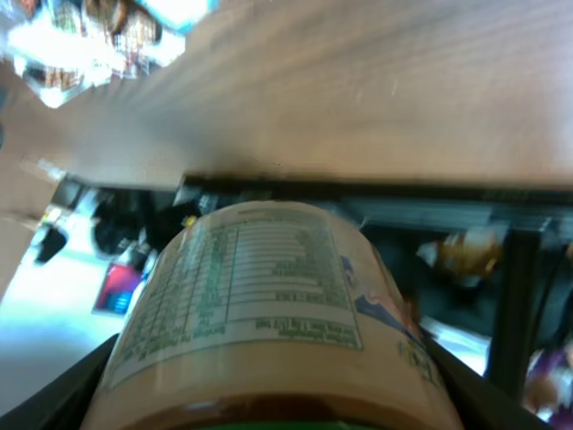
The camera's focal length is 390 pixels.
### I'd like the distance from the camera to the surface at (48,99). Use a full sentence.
Measured from the camera, the surface at (48,99) is 28.9 cm away.

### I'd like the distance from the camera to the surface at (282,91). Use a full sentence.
Measured from the camera, the surface at (282,91) is 24.7 cm away.

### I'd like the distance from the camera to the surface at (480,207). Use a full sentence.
Measured from the camera, the surface at (480,207) is 29.7 cm away.

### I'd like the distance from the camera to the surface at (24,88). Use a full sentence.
Measured from the camera, the surface at (24,88) is 37.5 cm away.

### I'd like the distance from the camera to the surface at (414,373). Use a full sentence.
Measured from the camera, the surface at (414,373) is 6.6 cm away.

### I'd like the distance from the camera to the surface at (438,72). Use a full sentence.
Measured from the camera, the surface at (438,72) is 18.7 cm away.

